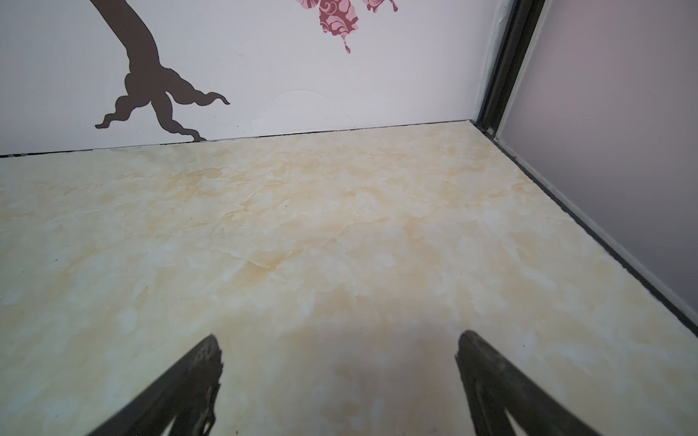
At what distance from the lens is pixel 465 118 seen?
48.2 centimetres

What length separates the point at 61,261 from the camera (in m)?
0.254

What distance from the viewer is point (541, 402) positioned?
0.198 ft

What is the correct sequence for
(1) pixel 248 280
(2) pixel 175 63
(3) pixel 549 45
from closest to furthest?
(1) pixel 248 280
(3) pixel 549 45
(2) pixel 175 63

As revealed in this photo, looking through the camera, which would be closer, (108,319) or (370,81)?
(108,319)

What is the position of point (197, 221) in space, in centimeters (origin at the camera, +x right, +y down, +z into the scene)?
(-16.6, 1.6, 28.6)

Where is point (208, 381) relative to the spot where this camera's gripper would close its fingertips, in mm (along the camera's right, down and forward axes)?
(-45, 7, -9)

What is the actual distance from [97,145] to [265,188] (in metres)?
0.409

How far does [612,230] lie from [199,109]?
63.4 centimetres

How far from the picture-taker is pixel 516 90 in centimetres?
41.8

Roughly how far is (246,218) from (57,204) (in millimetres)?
272

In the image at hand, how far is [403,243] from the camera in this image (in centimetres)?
24.5

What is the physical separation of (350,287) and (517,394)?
0.507ft

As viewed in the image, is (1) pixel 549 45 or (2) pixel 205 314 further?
(1) pixel 549 45

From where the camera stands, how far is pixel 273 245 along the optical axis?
9.98 inches

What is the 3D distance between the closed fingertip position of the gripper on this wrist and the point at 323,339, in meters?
0.100

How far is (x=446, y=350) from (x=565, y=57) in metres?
0.396

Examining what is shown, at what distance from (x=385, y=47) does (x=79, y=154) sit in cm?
56.2

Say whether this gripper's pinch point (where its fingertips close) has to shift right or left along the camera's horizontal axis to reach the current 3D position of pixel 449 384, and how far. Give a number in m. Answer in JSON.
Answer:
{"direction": "right", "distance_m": 0.073}

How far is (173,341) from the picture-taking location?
189mm

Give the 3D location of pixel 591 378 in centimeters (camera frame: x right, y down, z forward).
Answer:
(16.3, 10.3, 15.7)

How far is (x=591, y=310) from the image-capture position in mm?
187

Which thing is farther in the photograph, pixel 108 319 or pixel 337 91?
pixel 337 91

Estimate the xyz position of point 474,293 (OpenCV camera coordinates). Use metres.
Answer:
(0.114, 0.067, 0.203)

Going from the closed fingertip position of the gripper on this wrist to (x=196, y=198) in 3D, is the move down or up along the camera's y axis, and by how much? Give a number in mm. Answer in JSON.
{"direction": "up", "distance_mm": 60}

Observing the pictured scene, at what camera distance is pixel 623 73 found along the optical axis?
0.263 metres

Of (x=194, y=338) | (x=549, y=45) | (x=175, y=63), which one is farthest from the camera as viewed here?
(x=175, y=63)
